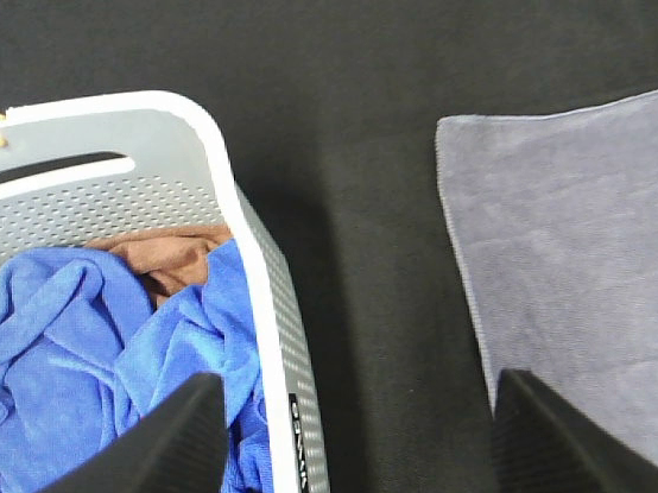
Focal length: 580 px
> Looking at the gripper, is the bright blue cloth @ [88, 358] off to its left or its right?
left
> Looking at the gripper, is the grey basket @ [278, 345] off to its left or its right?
left
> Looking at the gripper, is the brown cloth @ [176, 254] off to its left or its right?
left
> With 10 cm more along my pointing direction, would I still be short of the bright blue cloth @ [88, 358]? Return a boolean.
true
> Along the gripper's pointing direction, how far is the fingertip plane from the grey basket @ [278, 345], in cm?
16.7
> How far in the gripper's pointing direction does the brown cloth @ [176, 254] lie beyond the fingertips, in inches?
12.4
